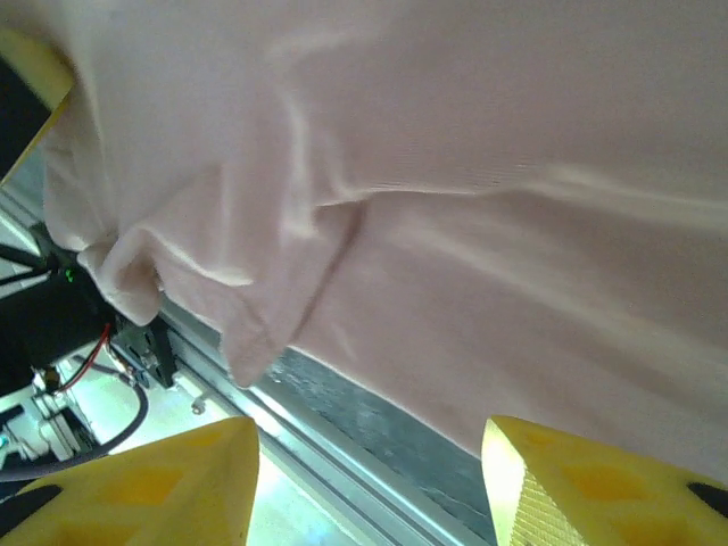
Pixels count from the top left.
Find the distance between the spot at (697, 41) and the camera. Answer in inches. 2.8 inches
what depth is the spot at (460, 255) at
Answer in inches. 4.7 inches
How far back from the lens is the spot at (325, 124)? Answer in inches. 5.1 inches
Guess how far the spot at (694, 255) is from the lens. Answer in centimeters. 8.4 centimeters
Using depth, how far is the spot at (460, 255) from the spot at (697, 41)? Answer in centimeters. 6.5 centimeters
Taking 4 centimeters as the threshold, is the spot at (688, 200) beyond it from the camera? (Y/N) Y
